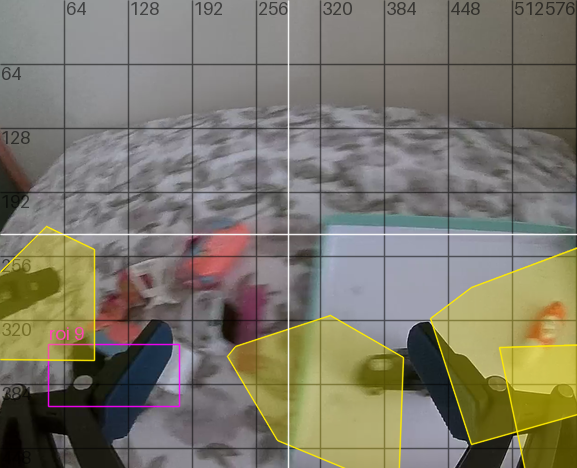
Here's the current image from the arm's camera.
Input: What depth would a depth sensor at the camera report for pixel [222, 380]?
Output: 21.8 centimeters
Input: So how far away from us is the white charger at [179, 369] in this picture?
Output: 20.6 centimeters
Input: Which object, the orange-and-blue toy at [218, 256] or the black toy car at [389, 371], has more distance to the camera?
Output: the orange-and-blue toy
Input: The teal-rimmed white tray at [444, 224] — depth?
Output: 24.9 centimeters
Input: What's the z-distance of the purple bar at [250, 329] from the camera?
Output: 23.6 centimeters
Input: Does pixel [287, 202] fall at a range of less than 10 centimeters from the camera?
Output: no
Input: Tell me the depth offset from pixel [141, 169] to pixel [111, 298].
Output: -19.8 centimeters
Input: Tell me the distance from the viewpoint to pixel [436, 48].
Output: 36.4 centimeters
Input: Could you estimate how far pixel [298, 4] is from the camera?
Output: 37.3 centimeters
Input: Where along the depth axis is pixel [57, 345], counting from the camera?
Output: 25.6 centimeters
